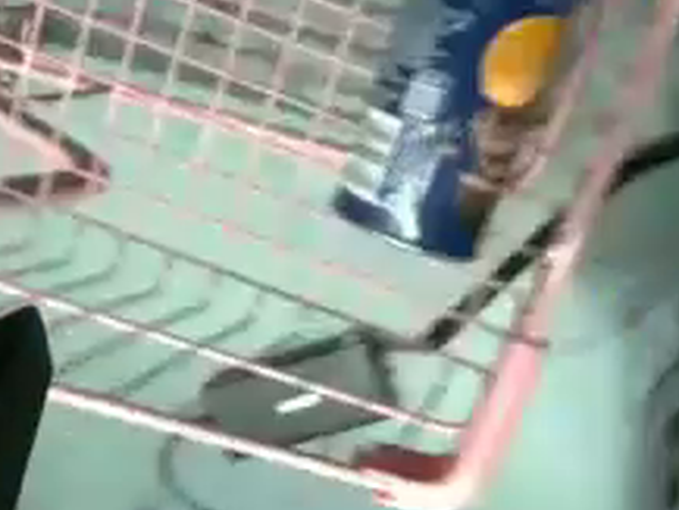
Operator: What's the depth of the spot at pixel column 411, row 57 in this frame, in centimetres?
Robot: ~41.2 centimetres.
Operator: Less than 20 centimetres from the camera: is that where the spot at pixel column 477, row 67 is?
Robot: Nope.
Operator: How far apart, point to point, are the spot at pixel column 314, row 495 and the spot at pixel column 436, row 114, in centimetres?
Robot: ~86.6 centimetres.
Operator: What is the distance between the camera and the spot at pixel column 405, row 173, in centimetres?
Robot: ~42.1 centimetres.
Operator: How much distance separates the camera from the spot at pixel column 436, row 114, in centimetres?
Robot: ~41.3 centimetres.
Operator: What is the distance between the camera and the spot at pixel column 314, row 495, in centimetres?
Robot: ~120.4 centimetres.
